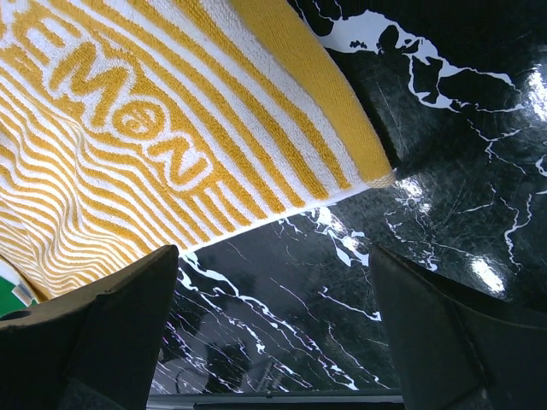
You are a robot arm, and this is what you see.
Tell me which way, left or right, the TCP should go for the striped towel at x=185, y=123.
left
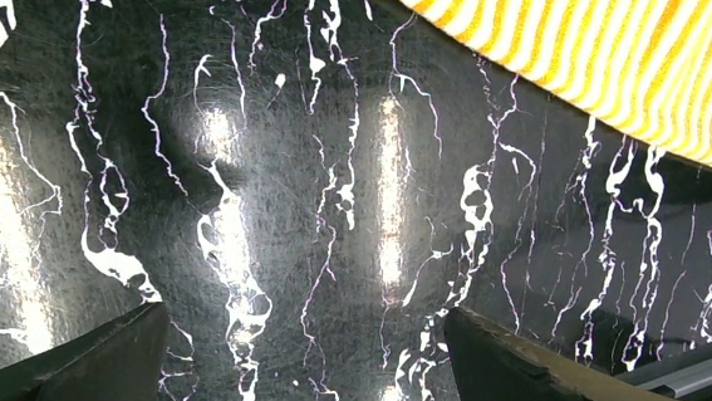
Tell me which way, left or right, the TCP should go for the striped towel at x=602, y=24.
right
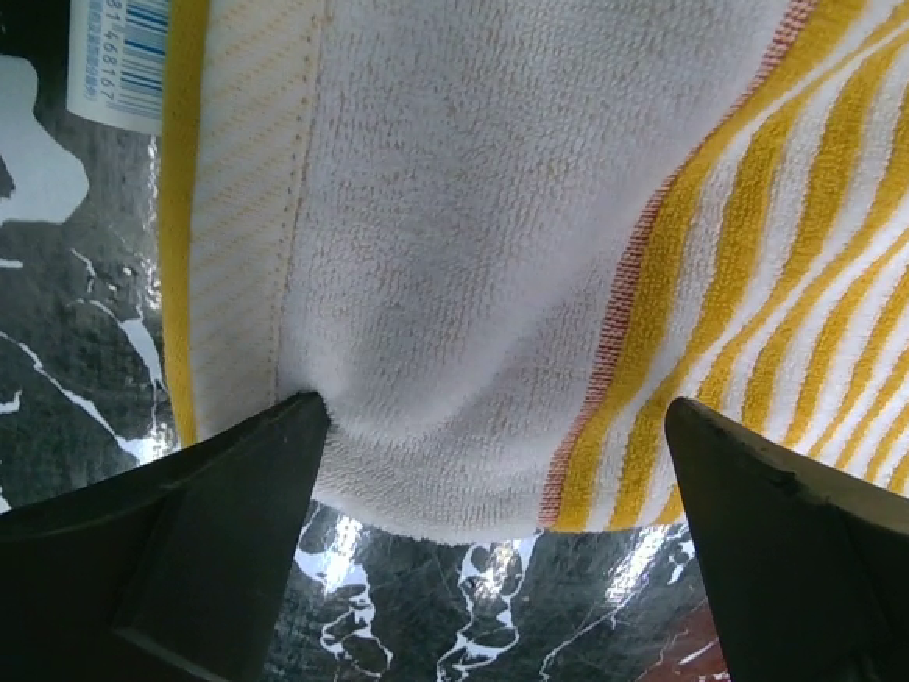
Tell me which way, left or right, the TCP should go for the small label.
left
